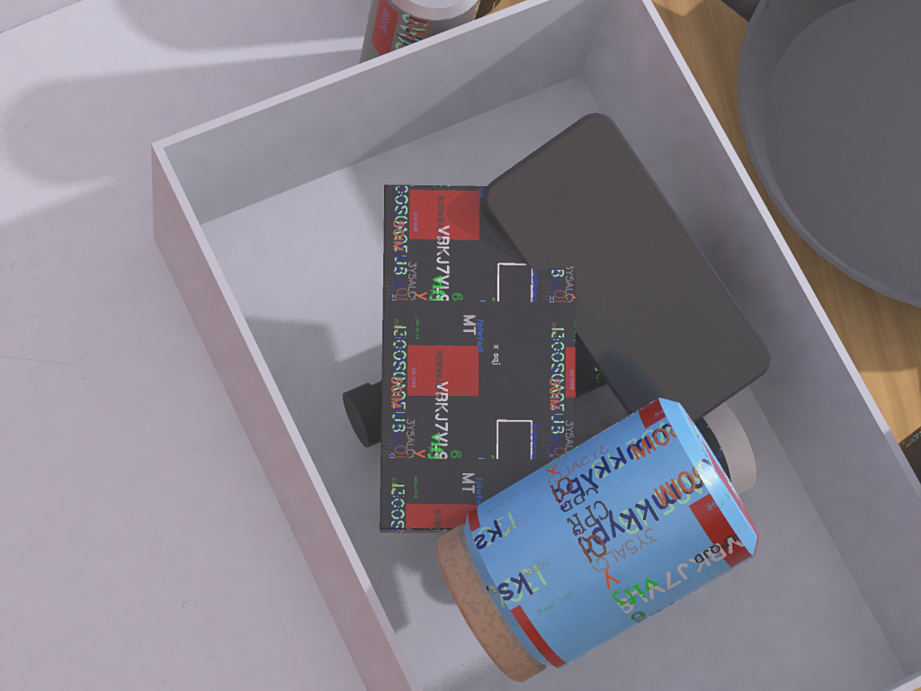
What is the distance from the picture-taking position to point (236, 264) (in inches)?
40.33

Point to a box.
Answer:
[466, 360]

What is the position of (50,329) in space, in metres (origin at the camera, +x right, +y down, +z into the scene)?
(-0.212, -0.008, 1.003)

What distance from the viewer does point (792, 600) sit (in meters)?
1.008

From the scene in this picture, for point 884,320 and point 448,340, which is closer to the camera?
point 448,340

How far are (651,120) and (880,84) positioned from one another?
169 millimetres

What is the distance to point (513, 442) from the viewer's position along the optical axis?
2.973 feet

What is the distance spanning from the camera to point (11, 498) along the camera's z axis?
97.2cm

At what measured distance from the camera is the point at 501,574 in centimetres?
82.8

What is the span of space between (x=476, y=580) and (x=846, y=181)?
0.383 m

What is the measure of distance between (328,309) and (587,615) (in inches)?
10.51

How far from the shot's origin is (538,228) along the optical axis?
0.915 meters

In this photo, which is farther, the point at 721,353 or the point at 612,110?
the point at 612,110

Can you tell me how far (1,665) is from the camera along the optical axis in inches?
37.22

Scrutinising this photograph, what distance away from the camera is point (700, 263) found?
0.922 metres

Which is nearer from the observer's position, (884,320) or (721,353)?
(721,353)

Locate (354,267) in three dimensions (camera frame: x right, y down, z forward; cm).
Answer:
(-5.6, -4.1, 103.3)

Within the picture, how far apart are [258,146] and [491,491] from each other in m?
0.212
